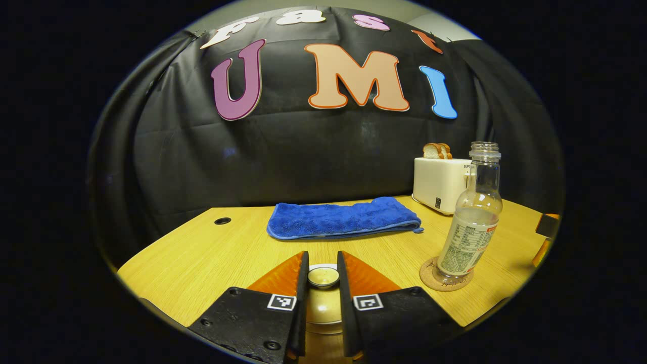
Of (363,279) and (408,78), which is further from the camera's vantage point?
(408,78)

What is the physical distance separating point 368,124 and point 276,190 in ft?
1.203

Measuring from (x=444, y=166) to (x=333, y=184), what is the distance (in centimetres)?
32.3

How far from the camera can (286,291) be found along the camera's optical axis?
0.078m

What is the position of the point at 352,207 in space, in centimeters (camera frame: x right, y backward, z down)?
(6.9, -36.7, 5.4)

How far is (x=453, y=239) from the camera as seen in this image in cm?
12.0

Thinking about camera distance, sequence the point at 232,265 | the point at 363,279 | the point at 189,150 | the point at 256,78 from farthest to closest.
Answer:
the point at 189,150 → the point at 256,78 → the point at 232,265 → the point at 363,279

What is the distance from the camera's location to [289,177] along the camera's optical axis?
0.477 m

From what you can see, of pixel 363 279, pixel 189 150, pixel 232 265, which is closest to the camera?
pixel 363 279

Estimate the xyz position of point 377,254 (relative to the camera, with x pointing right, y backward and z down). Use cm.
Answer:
(8.6, -22.5, 12.1)

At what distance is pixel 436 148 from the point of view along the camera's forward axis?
353 millimetres

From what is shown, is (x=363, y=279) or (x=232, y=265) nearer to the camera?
(x=363, y=279)

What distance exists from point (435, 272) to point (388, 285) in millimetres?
133

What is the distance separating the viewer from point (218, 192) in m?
0.462

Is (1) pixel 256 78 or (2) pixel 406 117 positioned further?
(2) pixel 406 117

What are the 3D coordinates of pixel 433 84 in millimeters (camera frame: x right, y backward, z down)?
(465, -420, -483)

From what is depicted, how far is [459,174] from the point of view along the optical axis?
280 millimetres

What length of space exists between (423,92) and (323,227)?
0.649 metres

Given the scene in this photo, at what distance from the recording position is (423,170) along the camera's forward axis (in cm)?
41.5

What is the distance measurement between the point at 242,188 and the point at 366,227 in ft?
1.301

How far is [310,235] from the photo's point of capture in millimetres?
266

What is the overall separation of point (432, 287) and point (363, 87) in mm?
580

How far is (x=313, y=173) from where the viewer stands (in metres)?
0.478
